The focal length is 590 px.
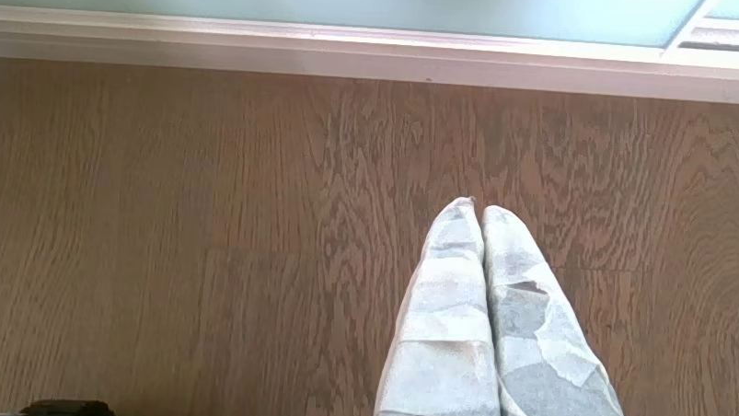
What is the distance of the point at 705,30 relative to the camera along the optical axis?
2.085 ft

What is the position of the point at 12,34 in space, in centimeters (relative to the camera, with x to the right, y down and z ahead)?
(-42.8, -20.7, 76.6)

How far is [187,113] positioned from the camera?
78.1cm

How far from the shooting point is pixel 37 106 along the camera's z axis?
31.25 inches

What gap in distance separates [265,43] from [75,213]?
1.022 ft

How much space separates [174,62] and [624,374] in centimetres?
67.6

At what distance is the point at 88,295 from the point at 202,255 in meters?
0.14

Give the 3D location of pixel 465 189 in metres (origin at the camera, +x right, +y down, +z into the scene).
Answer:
(0.120, -0.023, 0.732)

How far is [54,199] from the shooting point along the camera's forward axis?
759 millimetres

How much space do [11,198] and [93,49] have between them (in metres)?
0.21

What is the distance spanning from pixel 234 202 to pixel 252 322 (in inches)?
5.88

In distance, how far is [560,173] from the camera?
0.73 m

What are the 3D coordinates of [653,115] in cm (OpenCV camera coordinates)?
(36.7, -12.0, 74.2)

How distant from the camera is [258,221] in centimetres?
73.8

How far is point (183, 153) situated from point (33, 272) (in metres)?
0.23

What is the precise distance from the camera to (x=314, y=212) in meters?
0.74

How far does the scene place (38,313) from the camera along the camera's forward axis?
2.370ft

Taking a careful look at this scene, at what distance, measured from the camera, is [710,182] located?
71.6cm
